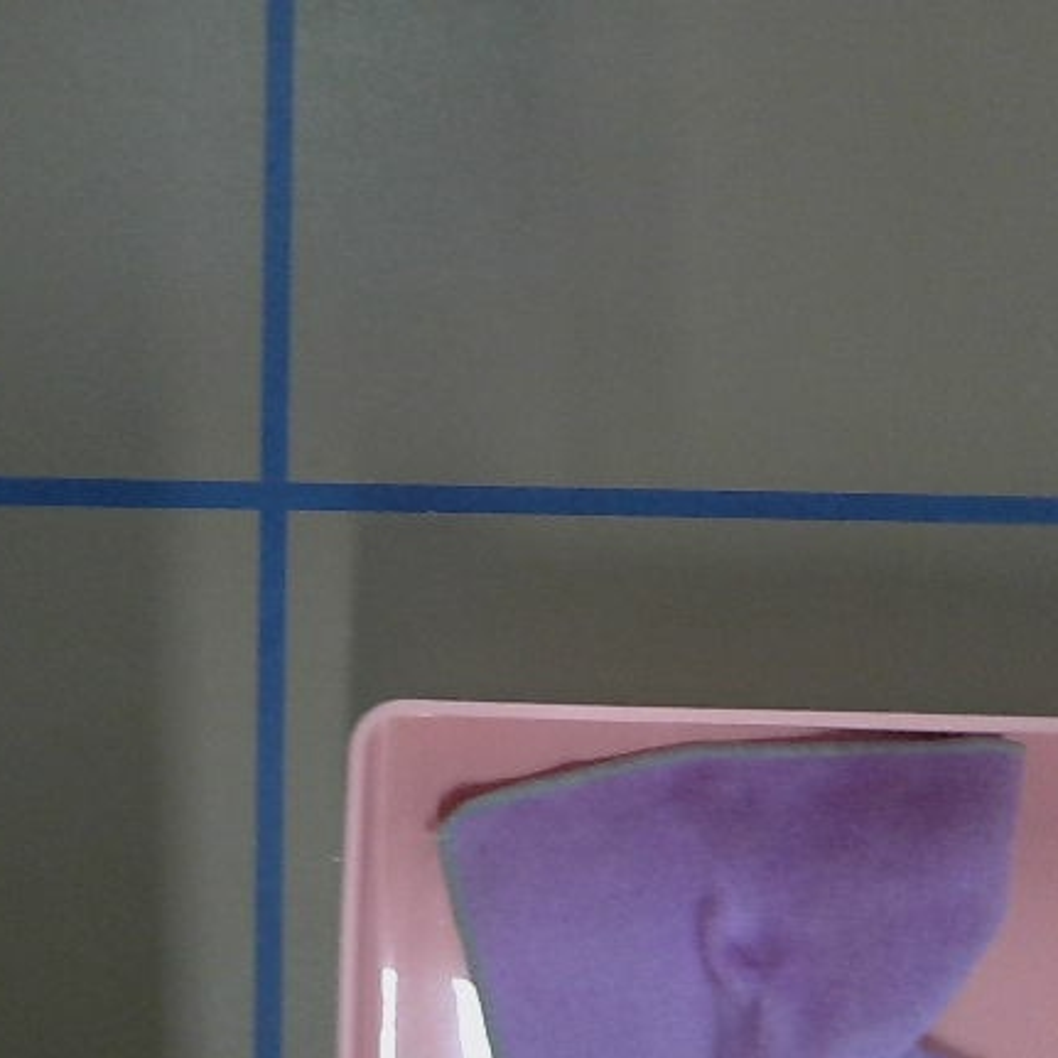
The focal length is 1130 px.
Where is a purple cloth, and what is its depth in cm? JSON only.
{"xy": [722, 938], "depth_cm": 39.7}
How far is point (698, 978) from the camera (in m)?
0.396
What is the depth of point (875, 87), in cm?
41.9
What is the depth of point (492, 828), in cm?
40.0
